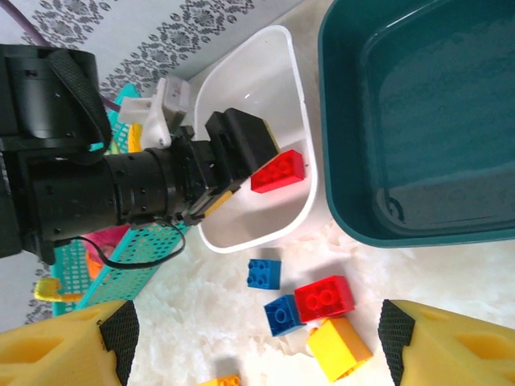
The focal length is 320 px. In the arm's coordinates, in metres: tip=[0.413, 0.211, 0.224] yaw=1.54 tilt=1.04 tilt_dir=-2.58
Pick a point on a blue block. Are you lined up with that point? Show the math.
Blue block: at (282, 311)
Where the gripper would land if lowered straight down: (449, 309)
Offset right in the image ≈ -0.146 m
Offset up in the image ≈ 0.000 m
Image right, in the arm's axes = (cos(yaw), sin(yaw)) = (cos(1.54), sin(1.54)) = (0.031, 1.000)
Image up, in the arm's axes = (-sin(yaw), cos(yaw)) = (-1.000, 0.031)
Move = offset right × image right + offset up × image up = -0.146 × (0.031, 1.000) + 0.000 × (-1.000, 0.031) = (-0.005, -0.146) m
Goal = tip + move = (0.413, 0.211) + (-0.005, -0.146) = (0.408, 0.065) m
Length of the move = √((-0.005)² + (-0.146)²) = 0.146 m
Lined up (within 0.02 m)? 0.146 ≥ 0.02, so no
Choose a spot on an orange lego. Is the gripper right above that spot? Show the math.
Orange lego: at (336, 346)
Where the gripper would land if lowered straight down: (449, 309)
Offset right in the image ≈ -0.080 m
Offset up in the image ≈ -0.027 m
Image right, in the arm's axes = (cos(yaw), sin(yaw)) = (cos(1.54), sin(1.54)) = (0.031, 1.000)
Image up, in the arm's axes = (-sin(yaw), cos(yaw)) = (-1.000, 0.031)
Move = offset right × image right + offset up × image up = -0.080 × (0.031, 1.000) + (-0.027) × (-1.000, 0.031) = (0.025, -0.081) m
Goal = tip + move = (0.413, 0.211) + (0.025, -0.081) = (0.438, 0.130) m
Length of the move = √(0.025² + (-0.081)²) = 0.085 m
Lined up (within 0.02 m)? 0.085 ≥ 0.02, so no
